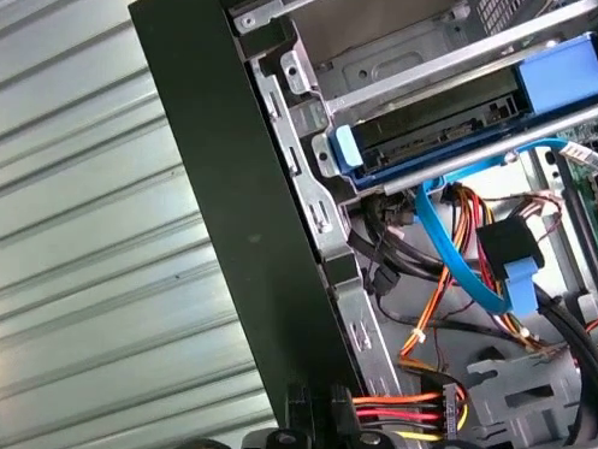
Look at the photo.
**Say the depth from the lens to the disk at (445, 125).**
roughly 7.2 inches

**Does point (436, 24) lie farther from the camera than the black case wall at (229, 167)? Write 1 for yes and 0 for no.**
1

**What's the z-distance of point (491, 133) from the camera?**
roughly 7.3 inches

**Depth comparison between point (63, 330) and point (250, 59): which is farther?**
point (63, 330)

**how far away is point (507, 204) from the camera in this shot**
roughly 12.7 inches

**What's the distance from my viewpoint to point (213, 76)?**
roughly 7.0 inches

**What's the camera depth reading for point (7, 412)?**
roughly 15.5 inches

